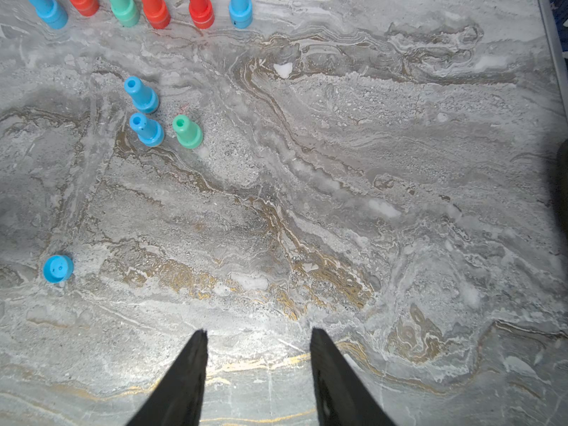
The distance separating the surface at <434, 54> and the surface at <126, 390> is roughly 18.2 inches.
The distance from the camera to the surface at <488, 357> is 9.9 inches.
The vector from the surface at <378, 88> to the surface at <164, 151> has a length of 9.7 inches.
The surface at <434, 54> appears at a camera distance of 11.1 inches.
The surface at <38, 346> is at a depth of 8.7 inches.
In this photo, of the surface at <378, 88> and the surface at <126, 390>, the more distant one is the surface at <378, 88>.
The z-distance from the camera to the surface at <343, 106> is 10.6 inches.
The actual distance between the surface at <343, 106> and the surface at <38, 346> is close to 15.5 inches.
